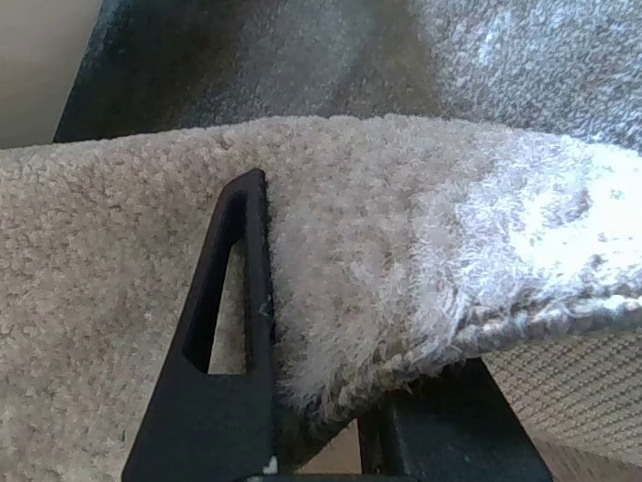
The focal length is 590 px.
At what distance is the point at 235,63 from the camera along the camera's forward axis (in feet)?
1.12

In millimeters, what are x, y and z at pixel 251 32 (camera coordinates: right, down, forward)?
(-41, -120, 329)

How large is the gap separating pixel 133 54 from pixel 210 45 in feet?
0.28

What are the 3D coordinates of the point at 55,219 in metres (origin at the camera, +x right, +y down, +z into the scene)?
(-0.072, -0.006, 0.152)

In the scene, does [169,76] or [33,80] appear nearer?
[33,80]

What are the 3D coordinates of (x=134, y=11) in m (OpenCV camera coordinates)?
(-0.132, -0.162, 0.394)

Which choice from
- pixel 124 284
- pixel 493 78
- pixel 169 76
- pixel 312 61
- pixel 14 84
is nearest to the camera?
pixel 124 284

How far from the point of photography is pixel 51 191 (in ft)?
0.50

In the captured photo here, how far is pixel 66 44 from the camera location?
0.21 m

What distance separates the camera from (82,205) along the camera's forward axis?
14.9 cm

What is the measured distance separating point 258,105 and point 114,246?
0.20 m

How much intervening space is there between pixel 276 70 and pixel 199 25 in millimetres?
73

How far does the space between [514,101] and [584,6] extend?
45 mm

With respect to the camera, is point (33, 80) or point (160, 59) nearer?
point (33, 80)

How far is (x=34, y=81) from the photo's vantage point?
0.696 feet

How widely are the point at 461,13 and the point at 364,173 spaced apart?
7.09 inches

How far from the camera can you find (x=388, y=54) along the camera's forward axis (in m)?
0.28

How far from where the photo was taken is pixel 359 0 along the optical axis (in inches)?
11.17

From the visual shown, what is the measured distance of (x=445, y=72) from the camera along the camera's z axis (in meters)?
0.27

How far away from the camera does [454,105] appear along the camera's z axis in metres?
0.28

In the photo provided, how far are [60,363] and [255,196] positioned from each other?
77 millimetres

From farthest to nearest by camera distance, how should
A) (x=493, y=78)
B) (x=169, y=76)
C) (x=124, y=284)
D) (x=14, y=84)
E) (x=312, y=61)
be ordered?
(x=169, y=76), (x=312, y=61), (x=493, y=78), (x=14, y=84), (x=124, y=284)

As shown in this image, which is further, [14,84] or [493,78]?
[493,78]
